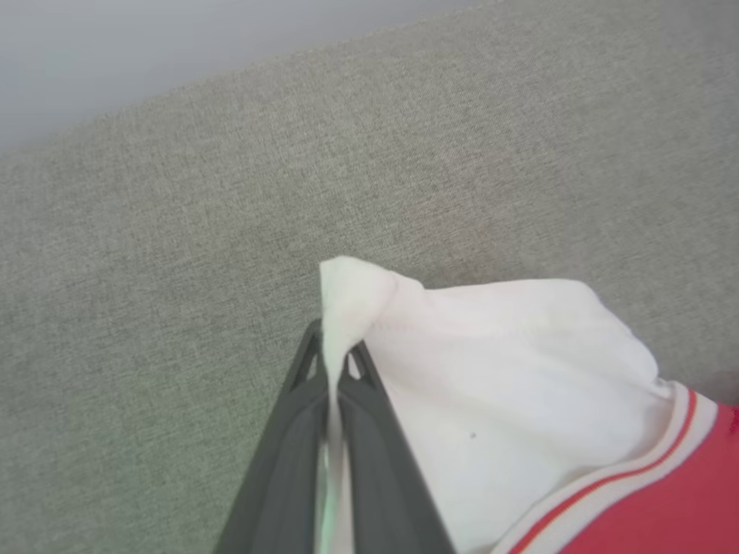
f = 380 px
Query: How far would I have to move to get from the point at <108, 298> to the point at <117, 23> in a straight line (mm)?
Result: 165 millimeters.
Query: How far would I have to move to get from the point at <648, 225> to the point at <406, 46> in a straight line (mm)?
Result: 140 millimeters.
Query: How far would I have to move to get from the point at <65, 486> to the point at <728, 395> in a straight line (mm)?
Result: 278 millimeters.
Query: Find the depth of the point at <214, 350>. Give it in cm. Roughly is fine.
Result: 15 centimeters.
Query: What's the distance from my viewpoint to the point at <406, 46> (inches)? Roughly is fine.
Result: 7 inches.
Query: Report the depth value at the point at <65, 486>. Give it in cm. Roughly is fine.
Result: 14 centimeters.
